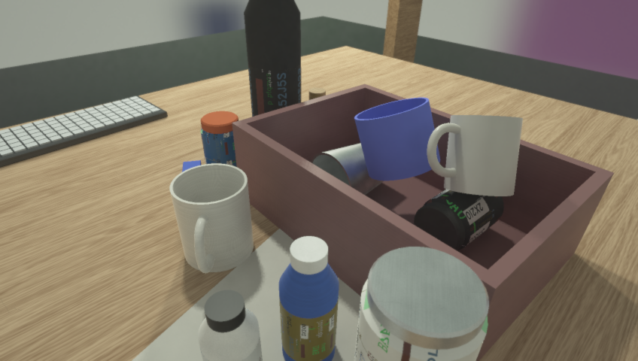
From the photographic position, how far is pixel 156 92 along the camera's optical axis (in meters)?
0.958

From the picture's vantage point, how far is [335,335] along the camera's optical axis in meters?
0.354

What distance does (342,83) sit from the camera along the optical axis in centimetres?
103.8

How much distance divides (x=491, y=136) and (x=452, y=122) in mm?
49

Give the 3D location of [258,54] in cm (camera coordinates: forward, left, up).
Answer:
(60.6, 9.4, 19.5)

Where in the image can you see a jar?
[458,216]

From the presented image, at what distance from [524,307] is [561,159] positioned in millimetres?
178

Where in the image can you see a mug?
(396, 138)

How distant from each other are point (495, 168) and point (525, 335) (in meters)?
0.171

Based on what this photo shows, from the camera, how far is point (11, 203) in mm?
568

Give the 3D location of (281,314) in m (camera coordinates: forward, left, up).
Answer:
(0.338, 0.033, -0.116)

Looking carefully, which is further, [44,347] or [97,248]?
[97,248]

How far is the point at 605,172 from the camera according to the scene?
43.3cm

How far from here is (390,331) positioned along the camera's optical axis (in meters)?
0.244

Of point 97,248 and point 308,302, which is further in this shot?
point 97,248

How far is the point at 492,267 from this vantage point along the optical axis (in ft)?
1.007

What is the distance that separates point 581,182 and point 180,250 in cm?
48.5

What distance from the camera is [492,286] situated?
0.291 meters

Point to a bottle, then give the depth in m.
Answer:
[229, 329], 0.293 m

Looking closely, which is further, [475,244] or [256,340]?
[475,244]
